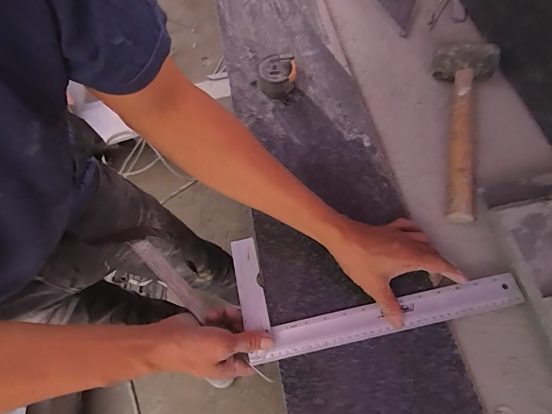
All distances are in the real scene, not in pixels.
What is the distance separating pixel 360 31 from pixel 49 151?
67.3 centimetres

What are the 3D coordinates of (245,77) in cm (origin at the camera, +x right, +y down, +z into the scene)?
(-5.8, -24.6, 64.7)

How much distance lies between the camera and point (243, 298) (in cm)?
46.5

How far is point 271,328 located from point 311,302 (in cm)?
6.3

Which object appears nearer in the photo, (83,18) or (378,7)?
(83,18)

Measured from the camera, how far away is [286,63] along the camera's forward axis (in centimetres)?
59.9

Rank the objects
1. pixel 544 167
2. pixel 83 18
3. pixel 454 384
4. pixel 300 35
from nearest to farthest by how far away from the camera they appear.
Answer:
pixel 83 18, pixel 454 384, pixel 544 167, pixel 300 35

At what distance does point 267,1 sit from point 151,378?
1.19 meters

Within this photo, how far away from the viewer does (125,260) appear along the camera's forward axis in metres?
0.58

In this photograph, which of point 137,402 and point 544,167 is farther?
point 137,402

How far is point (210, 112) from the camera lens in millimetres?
353

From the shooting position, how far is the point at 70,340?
34.5 centimetres

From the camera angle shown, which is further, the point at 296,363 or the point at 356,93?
the point at 356,93

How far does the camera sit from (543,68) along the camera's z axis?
0.54 metres

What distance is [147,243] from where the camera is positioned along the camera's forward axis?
493mm

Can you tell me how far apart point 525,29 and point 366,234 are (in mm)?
474

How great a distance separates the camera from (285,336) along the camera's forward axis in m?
0.44

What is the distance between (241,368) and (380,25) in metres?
0.70

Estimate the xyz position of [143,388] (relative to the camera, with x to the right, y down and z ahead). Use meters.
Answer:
(-0.449, 0.615, 1.160)

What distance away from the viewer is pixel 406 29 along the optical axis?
2.352ft

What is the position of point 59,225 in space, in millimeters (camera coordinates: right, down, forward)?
(-236, 20, 372)

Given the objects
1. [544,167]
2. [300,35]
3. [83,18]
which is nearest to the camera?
[83,18]

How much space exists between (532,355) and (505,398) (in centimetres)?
6.5
